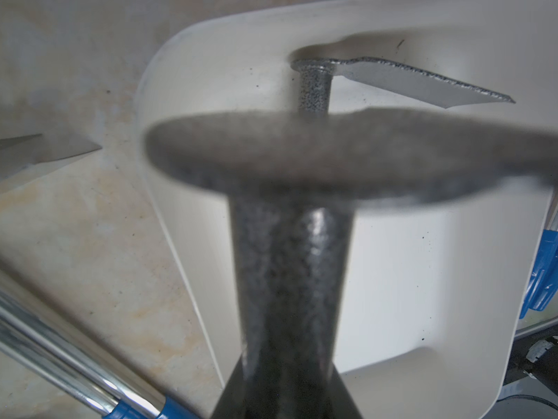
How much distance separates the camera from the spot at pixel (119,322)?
The depth is 8.7 in.

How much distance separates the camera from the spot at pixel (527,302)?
The depth is 11.0 in.

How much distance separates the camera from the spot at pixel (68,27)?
The depth is 6.0 in.

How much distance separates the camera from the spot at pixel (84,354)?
The depth is 8.0 in.

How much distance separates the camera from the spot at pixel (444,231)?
The depth is 9.9 in.

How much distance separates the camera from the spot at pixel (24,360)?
The depth is 7.5 in.

